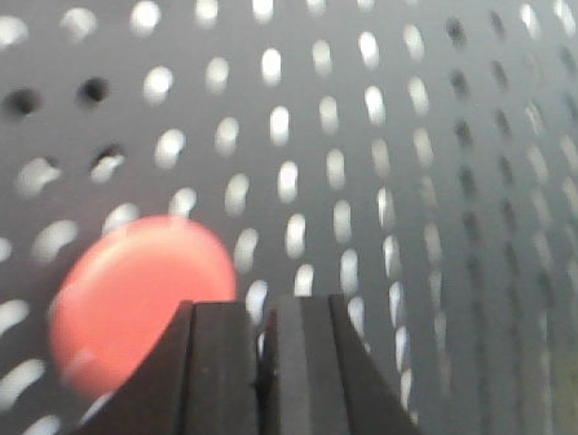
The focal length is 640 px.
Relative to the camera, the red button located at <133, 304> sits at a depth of 0.15 m.
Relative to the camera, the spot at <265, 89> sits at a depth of 0.18 m.
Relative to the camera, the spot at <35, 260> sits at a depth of 0.16 m.
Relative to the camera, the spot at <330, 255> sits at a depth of 0.21 m.
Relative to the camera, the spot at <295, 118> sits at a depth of 0.19 m.
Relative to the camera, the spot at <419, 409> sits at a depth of 0.24 m.
